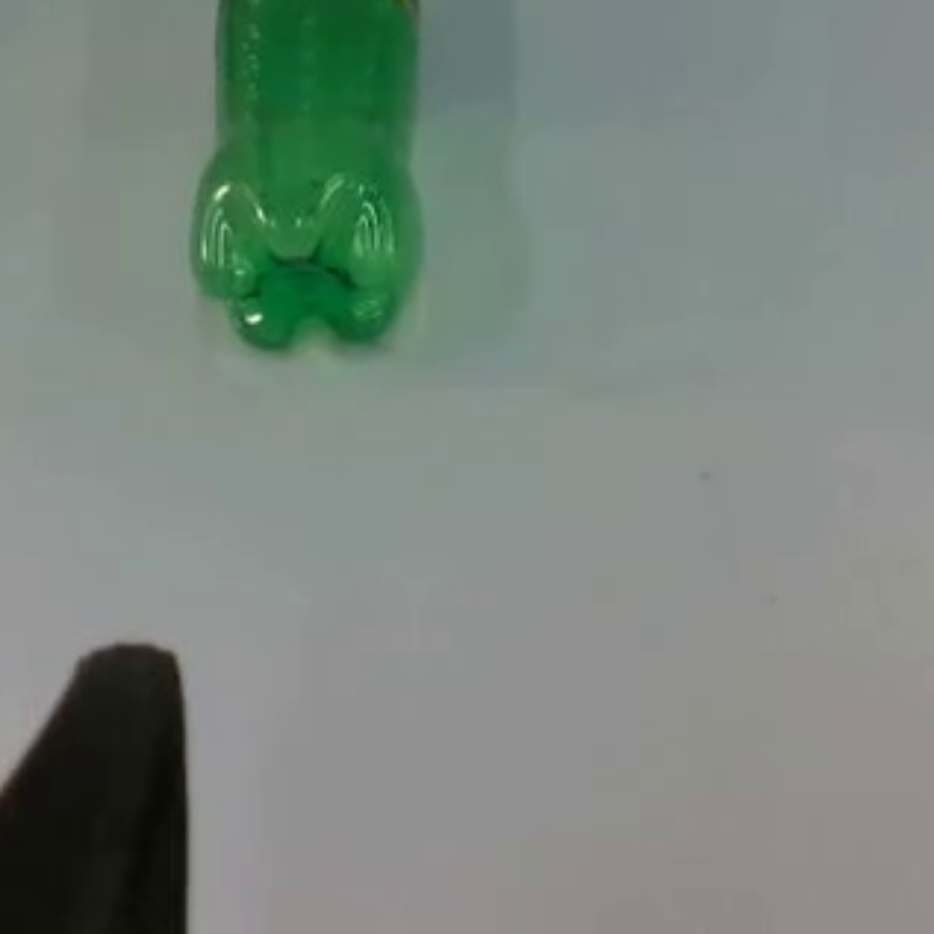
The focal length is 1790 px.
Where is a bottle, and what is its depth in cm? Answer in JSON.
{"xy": [304, 234], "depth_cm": 45.5}
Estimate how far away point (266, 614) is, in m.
0.44
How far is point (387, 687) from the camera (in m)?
0.42
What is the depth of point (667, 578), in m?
0.44
